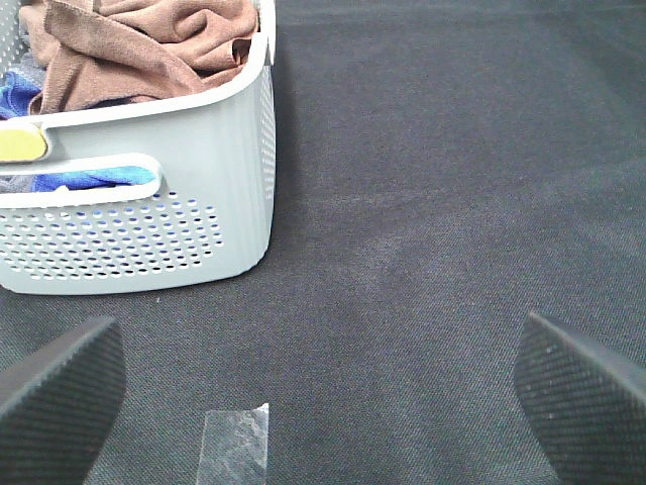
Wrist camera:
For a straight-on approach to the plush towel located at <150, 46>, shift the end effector 0.144 m to the left and 0.058 m up.
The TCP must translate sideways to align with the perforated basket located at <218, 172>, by 0.063 m to the left.
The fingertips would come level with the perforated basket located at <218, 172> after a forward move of 0.212 m.
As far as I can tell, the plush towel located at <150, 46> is 0.441 m from the camera.
